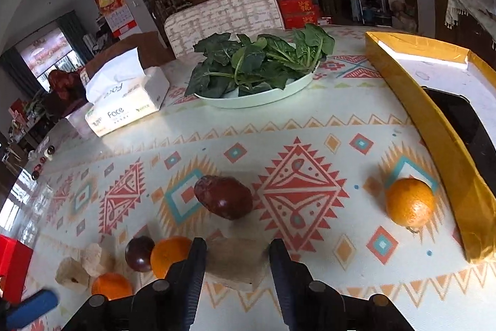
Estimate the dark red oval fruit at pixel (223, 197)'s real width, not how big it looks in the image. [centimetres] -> 2.8 centimetres
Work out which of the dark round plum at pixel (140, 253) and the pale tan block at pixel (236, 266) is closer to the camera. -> the pale tan block
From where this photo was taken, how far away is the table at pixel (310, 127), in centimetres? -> 18.9 centimetres
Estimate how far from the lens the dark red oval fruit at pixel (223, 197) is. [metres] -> 0.139 metres
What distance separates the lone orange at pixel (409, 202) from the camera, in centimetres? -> 9.3 centimetres
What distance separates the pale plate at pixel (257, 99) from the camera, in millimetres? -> 219 millimetres
